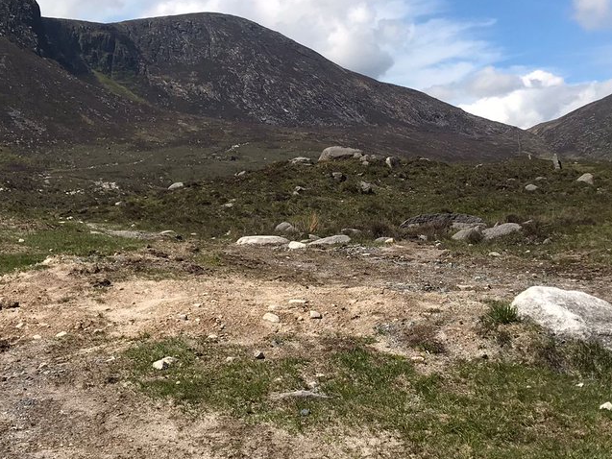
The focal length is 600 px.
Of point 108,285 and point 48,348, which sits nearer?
point 48,348

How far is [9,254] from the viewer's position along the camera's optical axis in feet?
66.3

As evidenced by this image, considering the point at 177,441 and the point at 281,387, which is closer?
the point at 177,441

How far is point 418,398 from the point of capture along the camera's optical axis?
10.7m

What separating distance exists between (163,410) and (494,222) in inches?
880

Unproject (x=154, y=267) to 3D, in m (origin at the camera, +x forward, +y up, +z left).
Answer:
(19.29, -1.21, 4.89)

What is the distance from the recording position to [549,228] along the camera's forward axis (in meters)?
26.7

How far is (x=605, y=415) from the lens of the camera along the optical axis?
10.1 metres

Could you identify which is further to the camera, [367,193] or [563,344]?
[367,193]

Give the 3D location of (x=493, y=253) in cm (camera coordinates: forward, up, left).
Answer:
(2403, -91, -741)

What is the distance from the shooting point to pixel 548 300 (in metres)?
13.0

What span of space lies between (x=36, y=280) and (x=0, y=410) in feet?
24.9

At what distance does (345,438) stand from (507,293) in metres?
9.25

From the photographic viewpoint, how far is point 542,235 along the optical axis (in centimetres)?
2600

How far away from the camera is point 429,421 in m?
9.88

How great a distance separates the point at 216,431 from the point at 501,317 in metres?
6.85

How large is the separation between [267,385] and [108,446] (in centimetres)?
304

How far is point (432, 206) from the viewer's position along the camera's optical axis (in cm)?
3218

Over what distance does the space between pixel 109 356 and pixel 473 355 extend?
7346mm

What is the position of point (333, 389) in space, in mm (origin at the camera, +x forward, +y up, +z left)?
(10869, -2833, -486)

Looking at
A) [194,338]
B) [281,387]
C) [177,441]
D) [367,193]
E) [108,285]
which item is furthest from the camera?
[367,193]

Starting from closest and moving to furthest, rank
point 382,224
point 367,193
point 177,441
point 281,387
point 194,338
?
point 177,441 < point 281,387 < point 194,338 < point 382,224 < point 367,193

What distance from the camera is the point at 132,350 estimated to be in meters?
12.6
